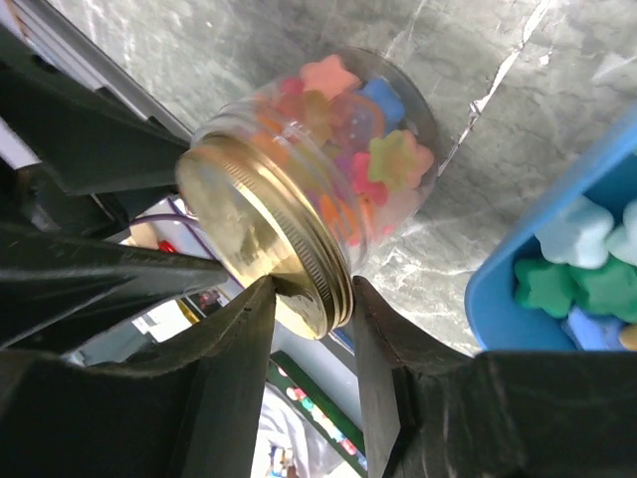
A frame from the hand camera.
The point at x=355, y=460 is further than the point at x=508, y=316 by how much?
1. 19.1 in
2. 27.1 in
3. 38.4 in
4. 13.4 in
Answer: 1
Measure the point at x=369, y=108 to the point at x=385, y=186, straight line. [inches]
Answer: 1.1 in
Depth to the point at x=385, y=186, please.
1. 5.4 in
2. 10.5 in
Answer: 1
Need depth of the point at x=330, y=296 from the camera.
1. 19.4 in
2. 7.7 in
3. 12.3 in
4. 4.9 in
Answer: 4
